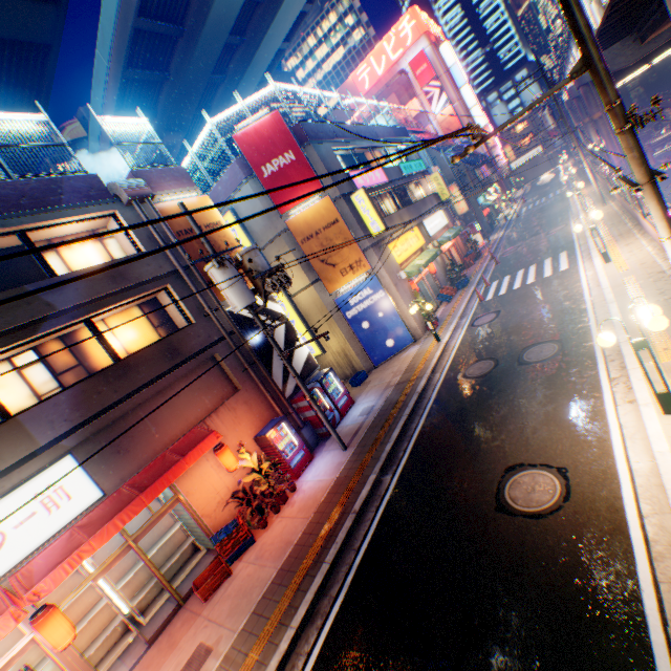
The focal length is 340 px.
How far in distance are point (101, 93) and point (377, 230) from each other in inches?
971

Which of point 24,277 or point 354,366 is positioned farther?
point 354,366

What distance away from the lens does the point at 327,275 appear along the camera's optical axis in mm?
17500

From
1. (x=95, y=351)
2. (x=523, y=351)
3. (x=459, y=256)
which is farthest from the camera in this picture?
(x=459, y=256)

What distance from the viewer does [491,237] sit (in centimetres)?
3547

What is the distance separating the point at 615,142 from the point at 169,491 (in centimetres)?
4312

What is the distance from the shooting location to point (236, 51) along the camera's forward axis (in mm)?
26969

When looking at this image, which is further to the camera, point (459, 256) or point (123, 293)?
point (459, 256)

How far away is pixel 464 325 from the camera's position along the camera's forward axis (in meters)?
17.2

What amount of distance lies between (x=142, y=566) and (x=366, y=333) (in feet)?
42.8

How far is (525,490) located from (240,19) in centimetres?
3319

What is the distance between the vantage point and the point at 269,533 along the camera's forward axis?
33.5 ft

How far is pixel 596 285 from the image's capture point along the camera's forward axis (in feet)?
42.7

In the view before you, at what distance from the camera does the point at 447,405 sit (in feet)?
37.4

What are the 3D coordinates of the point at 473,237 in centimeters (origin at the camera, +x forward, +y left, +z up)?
(3098, -1273, 905)

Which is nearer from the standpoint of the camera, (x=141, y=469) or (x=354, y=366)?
(x=141, y=469)

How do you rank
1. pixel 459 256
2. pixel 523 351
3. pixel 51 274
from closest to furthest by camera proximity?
pixel 51 274
pixel 523 351
pixel 459 256

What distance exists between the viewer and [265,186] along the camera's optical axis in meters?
16.6

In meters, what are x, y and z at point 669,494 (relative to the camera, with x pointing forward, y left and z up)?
(5.15, -5.13, -2.44)

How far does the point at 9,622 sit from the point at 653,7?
39.4 metres

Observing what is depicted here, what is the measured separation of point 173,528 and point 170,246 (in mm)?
11162

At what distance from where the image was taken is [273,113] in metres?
16.4

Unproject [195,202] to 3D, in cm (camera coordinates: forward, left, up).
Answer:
(1385, 578, 548)
